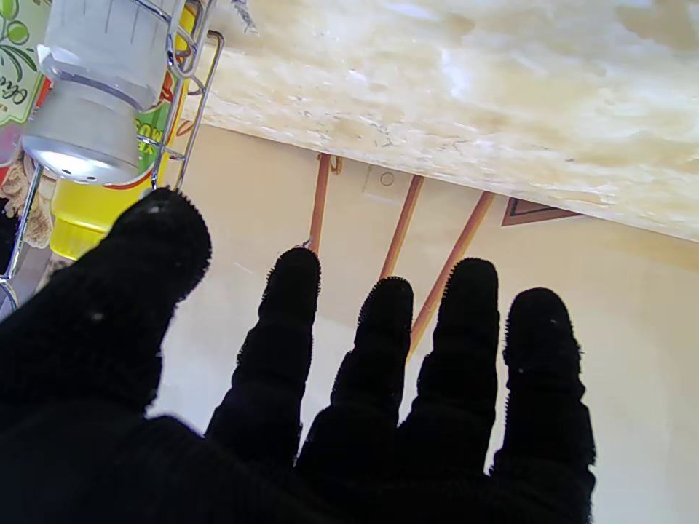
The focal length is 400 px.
### Which is farther from the spot the photo was taken from, the surface at x=663, y=308 or the surface at x=694, y=138? Return JSON.
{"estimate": "surface at x=663, y=308"}

### Find which of the surface at x=291, y=81 and the surface at x=383, y=239 lies farther from the camera. Return JSON.
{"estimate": "surface at x=383, y=239"}

### Work out how far the surface at x=272, y=22 is from the surface at x=639, y=341. Answer in centimeters. Return JSON.
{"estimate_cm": 36.9}

